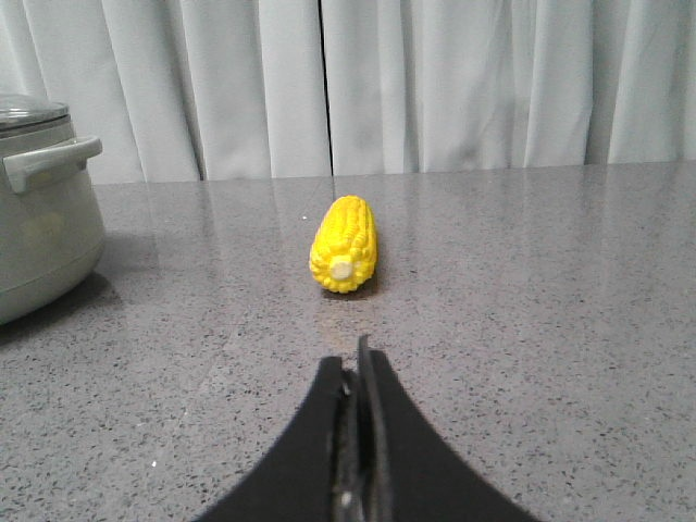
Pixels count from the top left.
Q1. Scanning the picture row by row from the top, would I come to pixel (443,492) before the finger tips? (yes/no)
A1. No.

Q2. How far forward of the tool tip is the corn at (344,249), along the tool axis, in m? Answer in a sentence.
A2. To be level with the corn at (344,249), the gripper must still advance 0.26 m.

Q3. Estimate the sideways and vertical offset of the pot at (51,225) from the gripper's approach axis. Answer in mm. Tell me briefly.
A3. Go 211 mm left and 48 mm down.

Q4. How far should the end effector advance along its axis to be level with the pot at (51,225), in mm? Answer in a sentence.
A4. The approach depth from the fingertips to the pot at (51,225) is about 262 mm.

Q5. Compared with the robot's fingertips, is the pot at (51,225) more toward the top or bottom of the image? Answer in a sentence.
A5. The pot at (51,225) is nearer the top of the image than the robot's fingertips.

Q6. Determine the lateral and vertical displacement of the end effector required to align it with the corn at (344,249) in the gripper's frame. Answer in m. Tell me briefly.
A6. It's 0.01 m left and 0.06 m down.

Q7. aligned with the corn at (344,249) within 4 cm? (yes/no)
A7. No

